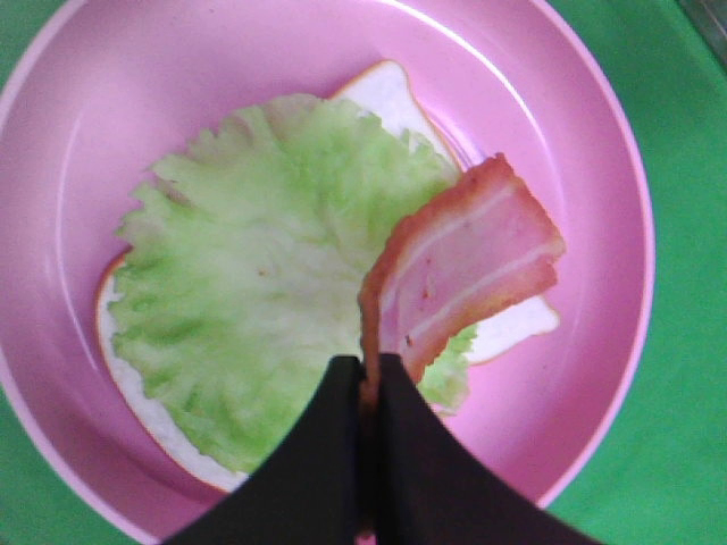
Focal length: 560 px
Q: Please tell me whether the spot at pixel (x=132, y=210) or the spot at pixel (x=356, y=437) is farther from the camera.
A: spot at pixel (x=132, y=210)
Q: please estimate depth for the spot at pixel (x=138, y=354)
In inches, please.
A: 7
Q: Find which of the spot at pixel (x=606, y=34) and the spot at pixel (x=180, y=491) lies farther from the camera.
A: spot at pixel (x=606, y=34)
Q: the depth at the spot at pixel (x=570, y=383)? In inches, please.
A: 8
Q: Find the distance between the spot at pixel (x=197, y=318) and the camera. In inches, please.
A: 7
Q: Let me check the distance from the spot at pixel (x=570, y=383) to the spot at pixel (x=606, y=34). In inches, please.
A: 5
